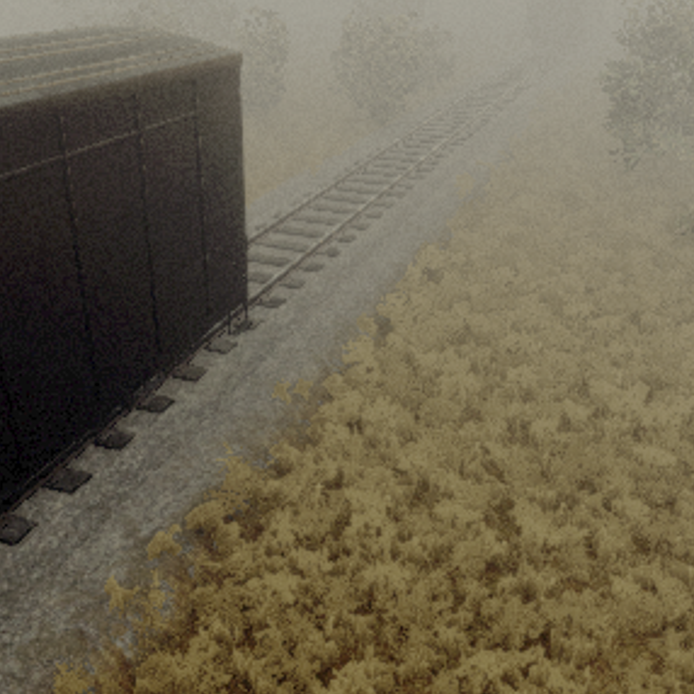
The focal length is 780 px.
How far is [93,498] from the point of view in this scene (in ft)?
31.5

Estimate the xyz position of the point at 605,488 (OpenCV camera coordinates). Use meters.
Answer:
(3.53, 1.95, 10.61)

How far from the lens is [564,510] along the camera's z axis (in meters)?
10.8

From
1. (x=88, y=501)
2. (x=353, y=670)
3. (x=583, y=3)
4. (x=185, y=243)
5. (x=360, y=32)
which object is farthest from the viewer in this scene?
(x=583, y=3)

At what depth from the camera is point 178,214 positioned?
1003cm

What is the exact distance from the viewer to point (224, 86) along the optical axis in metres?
10.6

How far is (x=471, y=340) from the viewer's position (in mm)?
14749

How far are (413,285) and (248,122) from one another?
1767cm

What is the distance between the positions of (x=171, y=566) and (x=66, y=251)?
376cm

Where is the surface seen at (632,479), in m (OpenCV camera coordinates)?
(3.96, 1.85, 10.81)

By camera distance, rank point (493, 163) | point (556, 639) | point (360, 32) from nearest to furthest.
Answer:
point (556, 639), point (493, 163), point (360, 32)

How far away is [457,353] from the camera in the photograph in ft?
48.0

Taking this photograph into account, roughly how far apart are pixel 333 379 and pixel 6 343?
6.31 metres

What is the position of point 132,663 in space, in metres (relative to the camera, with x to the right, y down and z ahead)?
(-2.24, 3.30, 7.94)

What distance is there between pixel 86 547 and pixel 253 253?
377 inches

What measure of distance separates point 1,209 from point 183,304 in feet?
11.9

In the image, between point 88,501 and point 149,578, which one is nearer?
point 149,578

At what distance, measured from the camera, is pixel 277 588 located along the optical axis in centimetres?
860

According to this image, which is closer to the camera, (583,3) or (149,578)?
(149,578)

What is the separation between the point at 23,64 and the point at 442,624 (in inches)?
293

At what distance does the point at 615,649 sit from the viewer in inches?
333

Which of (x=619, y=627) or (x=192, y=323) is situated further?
(x=192, y=323)
